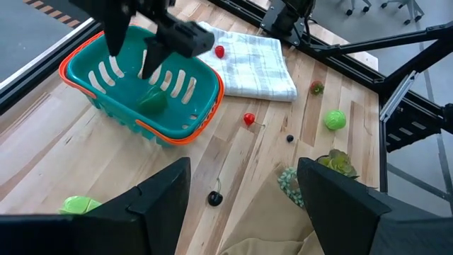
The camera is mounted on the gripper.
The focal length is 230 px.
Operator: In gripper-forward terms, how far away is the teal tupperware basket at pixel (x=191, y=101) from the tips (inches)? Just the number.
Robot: 14.3
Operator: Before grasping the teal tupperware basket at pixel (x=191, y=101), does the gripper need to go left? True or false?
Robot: true
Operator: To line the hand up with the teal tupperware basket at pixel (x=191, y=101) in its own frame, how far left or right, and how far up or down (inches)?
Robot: left: 3.4; down: 2.0
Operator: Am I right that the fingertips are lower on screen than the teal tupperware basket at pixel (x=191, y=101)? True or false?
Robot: true
